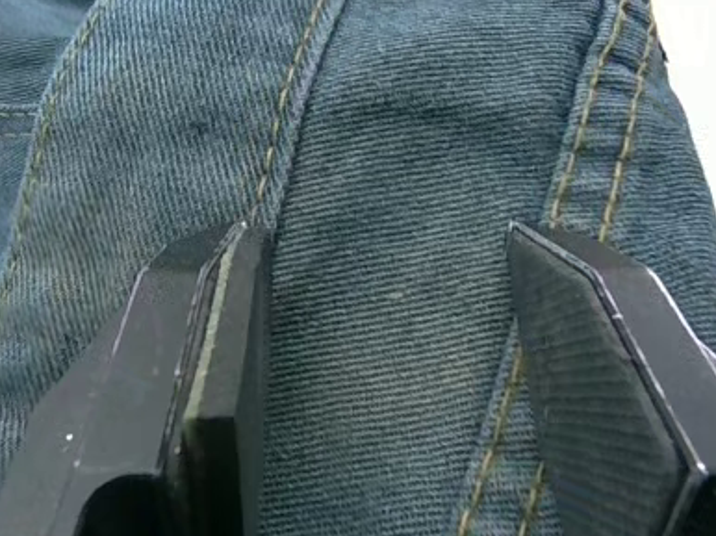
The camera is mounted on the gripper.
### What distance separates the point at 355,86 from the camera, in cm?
11.2

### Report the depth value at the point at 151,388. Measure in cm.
6.2

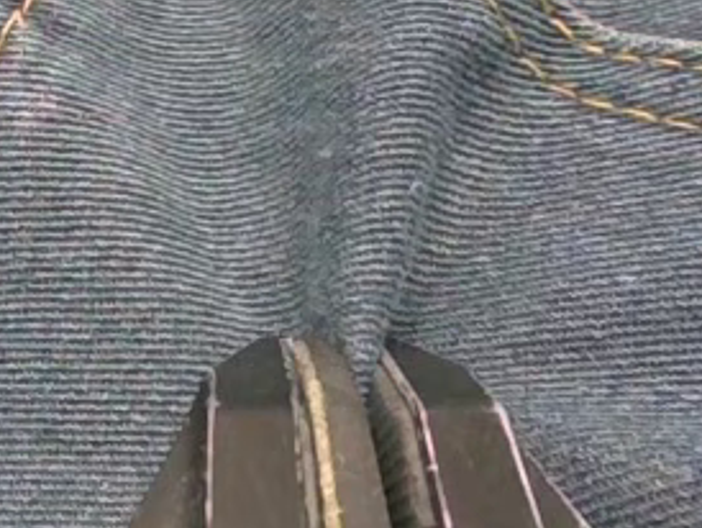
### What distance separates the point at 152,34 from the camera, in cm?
11.7

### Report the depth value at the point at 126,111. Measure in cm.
11.2

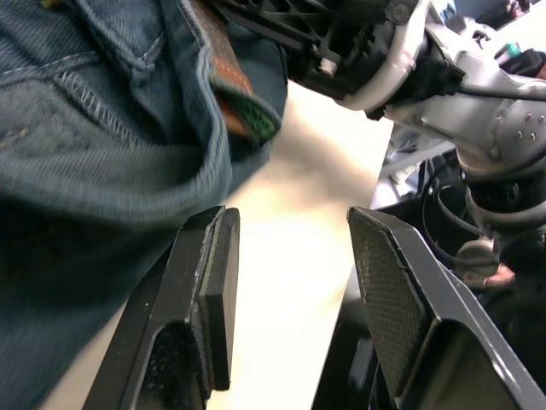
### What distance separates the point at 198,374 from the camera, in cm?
6.2

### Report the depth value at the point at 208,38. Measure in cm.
12.9

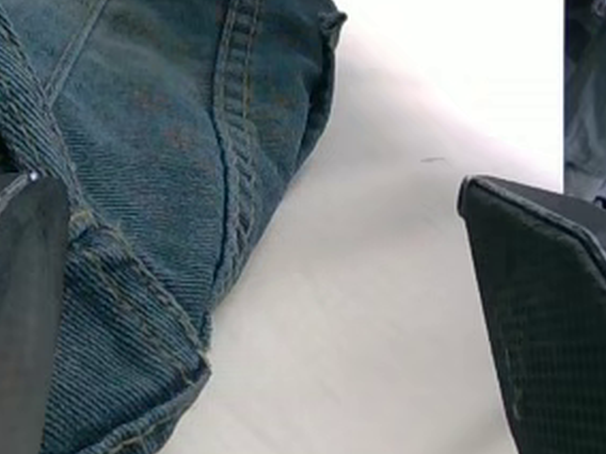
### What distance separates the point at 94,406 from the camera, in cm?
15.0

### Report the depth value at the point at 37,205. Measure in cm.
8.2

